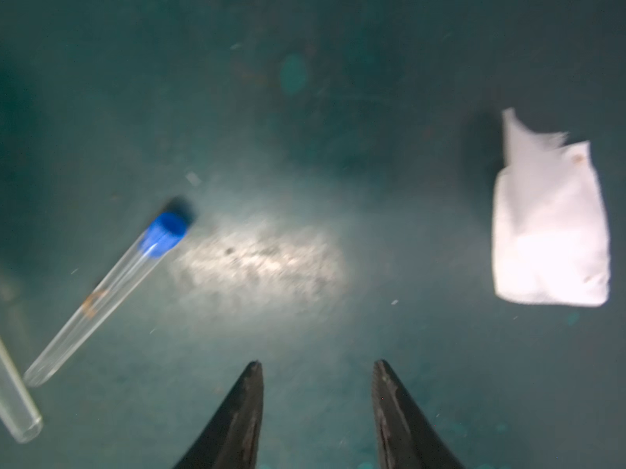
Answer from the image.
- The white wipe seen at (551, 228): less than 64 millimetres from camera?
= nope
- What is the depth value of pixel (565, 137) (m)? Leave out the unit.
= 0.126
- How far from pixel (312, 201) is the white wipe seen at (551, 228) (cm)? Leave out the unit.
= 12.3
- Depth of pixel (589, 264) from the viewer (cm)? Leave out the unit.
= 13.9
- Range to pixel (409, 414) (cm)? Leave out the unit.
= 6.9
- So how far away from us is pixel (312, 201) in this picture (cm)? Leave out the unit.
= 13.9
